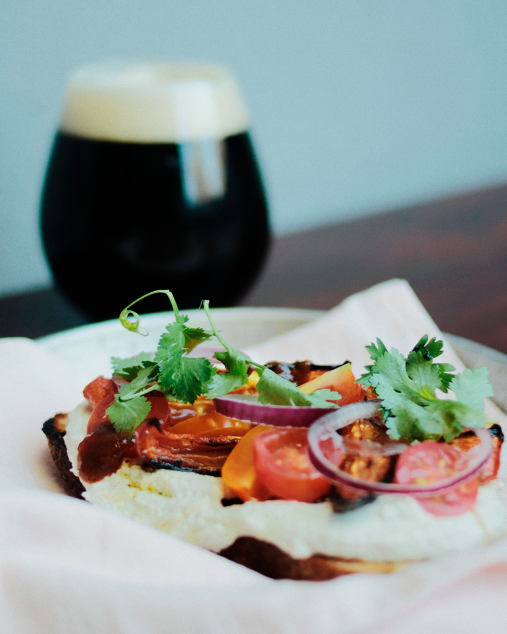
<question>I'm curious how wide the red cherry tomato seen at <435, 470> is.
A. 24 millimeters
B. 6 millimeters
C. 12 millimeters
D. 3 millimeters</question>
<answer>A. 24 millimeters</answer>
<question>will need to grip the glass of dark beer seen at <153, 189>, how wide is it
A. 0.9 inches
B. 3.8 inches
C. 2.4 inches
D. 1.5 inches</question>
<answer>B. 3.8 inches</answer>
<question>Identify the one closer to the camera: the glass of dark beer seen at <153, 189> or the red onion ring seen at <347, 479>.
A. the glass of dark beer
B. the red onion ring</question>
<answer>B. the red onion ring</answer>
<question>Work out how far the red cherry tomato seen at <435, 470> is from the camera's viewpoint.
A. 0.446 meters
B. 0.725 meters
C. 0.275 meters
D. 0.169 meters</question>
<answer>C. 0.275 meters</answer>
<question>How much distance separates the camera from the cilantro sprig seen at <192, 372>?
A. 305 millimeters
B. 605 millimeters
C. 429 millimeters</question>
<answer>A. 305 millimeters</answer>
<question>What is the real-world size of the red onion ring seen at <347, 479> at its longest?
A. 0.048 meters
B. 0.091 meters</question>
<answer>A. 0.048 meters</answer>
